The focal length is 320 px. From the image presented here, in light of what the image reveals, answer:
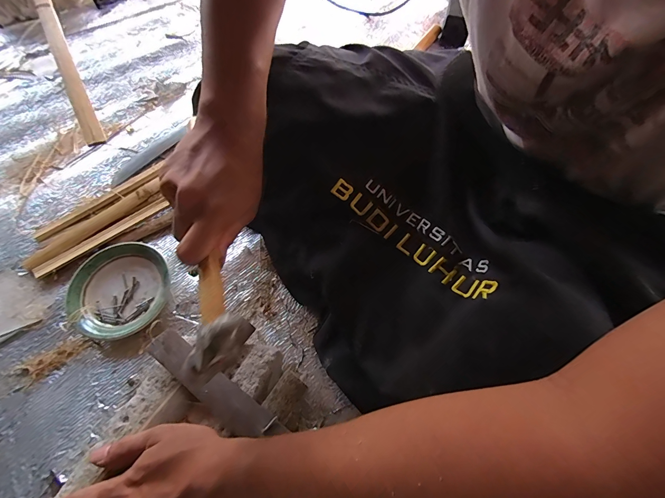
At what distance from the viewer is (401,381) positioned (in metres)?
0.284

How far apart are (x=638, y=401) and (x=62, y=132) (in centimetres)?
81.8

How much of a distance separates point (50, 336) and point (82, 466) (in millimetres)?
222

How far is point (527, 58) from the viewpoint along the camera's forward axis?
209 mm

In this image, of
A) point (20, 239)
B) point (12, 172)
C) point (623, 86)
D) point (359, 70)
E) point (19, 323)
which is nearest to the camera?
point (623, 86)

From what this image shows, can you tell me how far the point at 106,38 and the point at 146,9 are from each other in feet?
0.426

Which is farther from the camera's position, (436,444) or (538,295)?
(538,295)

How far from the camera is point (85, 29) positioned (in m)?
0.713

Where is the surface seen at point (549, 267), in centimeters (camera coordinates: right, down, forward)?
(19.8, 1.7, 29.0)

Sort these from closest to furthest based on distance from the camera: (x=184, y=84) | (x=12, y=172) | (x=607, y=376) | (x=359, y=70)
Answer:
(x=607, y=376) → (x=359, y=70) → (x=12, y=172) → (x=184, y=84)

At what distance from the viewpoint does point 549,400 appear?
0.138 metres

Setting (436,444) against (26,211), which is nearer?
(436,444)

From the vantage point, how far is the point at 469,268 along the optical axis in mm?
325

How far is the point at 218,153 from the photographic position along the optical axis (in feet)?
0.878

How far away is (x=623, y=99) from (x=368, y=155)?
21.8cm

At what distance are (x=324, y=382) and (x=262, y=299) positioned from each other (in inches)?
5.47

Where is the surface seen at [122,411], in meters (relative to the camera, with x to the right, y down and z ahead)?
(-0.197, 0.152, 0.299)

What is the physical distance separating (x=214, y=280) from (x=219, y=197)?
2.60 inches

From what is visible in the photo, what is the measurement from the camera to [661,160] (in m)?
0.208

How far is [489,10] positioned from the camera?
22.7cm

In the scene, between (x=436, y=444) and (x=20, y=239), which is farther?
(x=20, y=239)

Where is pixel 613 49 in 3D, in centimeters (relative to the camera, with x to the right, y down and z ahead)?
(14.4, -10.2, 16.3)

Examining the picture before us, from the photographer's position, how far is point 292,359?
1.315ft
